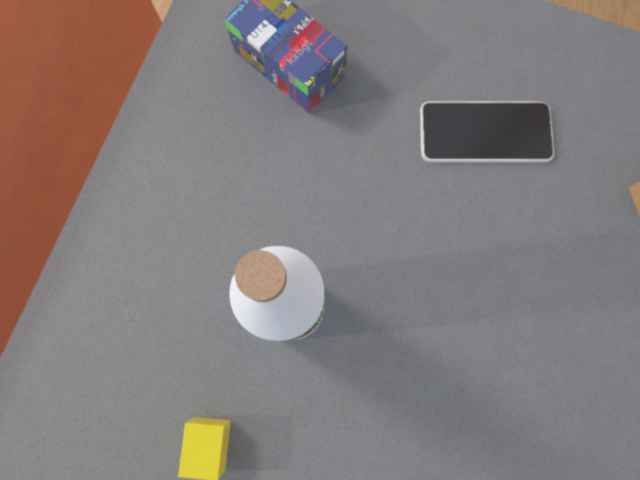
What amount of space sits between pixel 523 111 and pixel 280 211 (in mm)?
321

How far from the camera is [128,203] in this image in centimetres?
62.8

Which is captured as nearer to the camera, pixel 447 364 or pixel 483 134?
pixel 447 364

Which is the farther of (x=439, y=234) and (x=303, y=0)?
(x=303, y=0)

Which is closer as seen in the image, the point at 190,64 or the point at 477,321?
the point at 477,321

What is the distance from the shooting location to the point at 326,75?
60.0 cm

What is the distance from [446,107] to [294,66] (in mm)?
195

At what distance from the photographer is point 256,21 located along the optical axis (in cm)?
59.4

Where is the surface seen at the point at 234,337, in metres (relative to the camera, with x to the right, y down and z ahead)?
(-0.098, 0.112, 0.597)

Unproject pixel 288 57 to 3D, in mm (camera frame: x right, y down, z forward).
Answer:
(-35, -205, 585)

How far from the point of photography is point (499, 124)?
0.635 meters

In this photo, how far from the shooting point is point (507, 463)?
22.41 inches

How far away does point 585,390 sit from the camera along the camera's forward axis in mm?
583

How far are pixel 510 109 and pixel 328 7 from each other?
0.266 metres

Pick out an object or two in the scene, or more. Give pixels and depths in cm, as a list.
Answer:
- phone (486,132): 63.3 cm
- box (288,49): 58.7 cm

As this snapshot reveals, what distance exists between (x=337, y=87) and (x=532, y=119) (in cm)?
24.2

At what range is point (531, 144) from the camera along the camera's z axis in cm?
63.0

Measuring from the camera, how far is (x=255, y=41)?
0.589 meters
